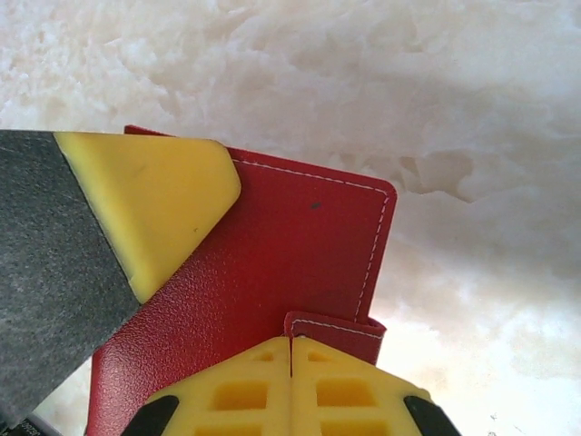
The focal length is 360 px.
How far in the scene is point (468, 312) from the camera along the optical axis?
18.8 cm

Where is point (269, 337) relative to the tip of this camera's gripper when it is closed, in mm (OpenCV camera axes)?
(-7, -2, 10)

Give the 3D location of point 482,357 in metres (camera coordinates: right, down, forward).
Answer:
(0.100, 0.070, 0.184)

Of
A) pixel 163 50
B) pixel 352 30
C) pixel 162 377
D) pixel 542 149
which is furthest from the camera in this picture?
pixel 163 50

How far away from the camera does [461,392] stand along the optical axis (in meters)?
0.186

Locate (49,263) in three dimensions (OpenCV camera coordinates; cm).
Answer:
(-4.4, 0.8, 6.5)

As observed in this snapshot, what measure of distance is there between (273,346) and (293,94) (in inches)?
7.72

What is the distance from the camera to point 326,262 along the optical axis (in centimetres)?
10.2

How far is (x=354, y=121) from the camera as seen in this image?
224mm

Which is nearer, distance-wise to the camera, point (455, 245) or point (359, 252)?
point (359, 252)

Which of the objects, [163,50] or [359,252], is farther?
[163,50]

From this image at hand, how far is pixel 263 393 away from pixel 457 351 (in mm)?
155

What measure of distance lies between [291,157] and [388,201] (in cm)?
14.3

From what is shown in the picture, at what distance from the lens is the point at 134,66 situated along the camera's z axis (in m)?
0.305

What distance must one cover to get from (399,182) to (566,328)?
10.9 cm

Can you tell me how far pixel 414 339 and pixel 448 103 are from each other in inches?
5.31

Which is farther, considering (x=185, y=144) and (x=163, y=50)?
(x=163, y=50)

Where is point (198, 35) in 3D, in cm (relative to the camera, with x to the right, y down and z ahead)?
(-7.3, -14.7, 28.0)

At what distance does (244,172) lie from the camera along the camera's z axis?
10.0 cm

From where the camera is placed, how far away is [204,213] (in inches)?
3.29

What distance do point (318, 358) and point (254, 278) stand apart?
31mm

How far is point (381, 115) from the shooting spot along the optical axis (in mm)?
217

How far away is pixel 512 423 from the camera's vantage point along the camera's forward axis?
0.176 m

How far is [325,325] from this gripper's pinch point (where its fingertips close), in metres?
0.013

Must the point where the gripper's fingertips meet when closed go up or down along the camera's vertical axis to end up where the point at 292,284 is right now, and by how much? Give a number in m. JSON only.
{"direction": "up", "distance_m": 0.017}

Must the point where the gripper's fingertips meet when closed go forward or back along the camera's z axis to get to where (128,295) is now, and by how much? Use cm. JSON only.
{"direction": "back", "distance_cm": 2.3}

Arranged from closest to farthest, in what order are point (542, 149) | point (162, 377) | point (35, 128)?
point (162, 377)
point (542, 149)
point (35, 128)
